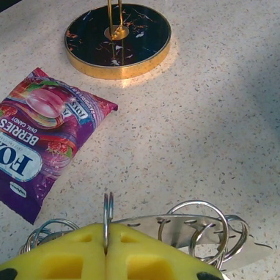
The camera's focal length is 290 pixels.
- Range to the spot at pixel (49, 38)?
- 17.3 inches
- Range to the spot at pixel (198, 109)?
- 14.0 inches
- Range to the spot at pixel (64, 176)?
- 11.9 inches
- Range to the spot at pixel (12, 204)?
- 11.0 inches
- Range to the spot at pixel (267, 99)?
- 14.3 inches
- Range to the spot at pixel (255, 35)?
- 17.0 inches
